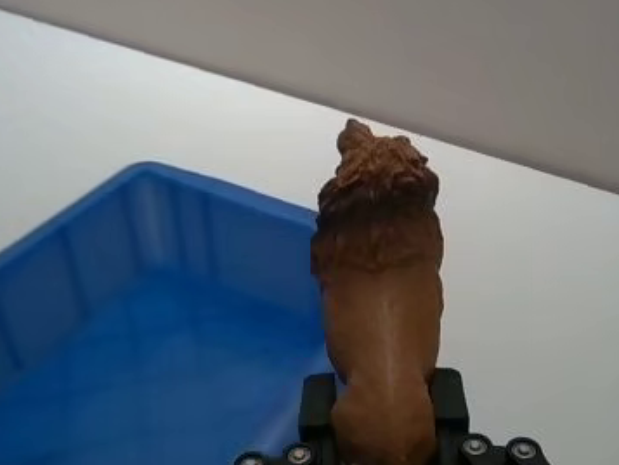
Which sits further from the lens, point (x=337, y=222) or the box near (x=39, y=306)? the box near (x=39, y=306)
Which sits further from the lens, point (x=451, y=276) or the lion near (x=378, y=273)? point (x=451, y=276)
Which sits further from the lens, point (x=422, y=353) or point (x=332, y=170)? point (x=332, y=170)
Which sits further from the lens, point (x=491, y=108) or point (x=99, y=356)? point (x=491, y=108)
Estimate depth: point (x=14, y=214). 49.3 cm
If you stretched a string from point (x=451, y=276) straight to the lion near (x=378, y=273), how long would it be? 29.0 cm
